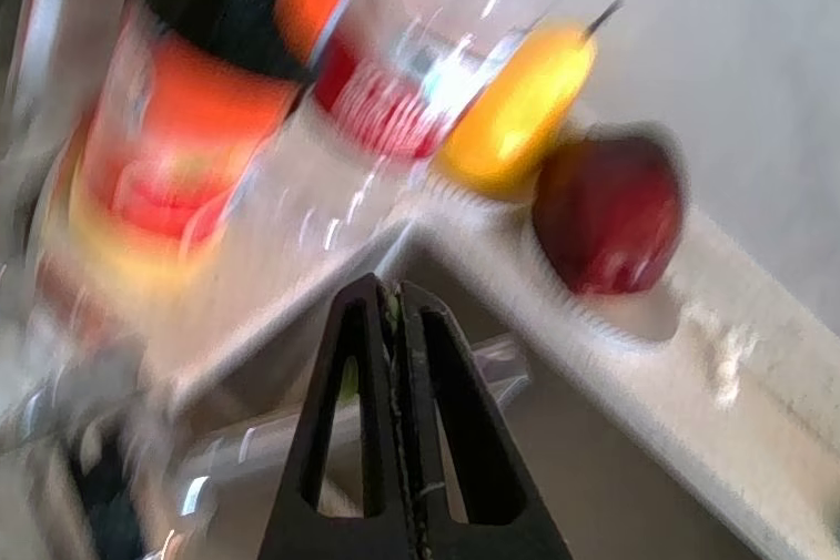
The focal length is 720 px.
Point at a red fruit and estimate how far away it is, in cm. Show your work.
Position in the image: (607, 214)
Endpoints: (594, 137), (626, 293)
Span in the image = sqrt((626 - 594)**2 + (293 - 137)**2) = 159 px
Real span ~ 7.8 cm
Distance from the camera = focal length * real span / span in the image = 720 * 7.8 / 159 = 35.3 cm
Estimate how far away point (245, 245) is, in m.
0.279
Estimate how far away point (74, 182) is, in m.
0.233
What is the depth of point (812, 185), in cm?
37.2
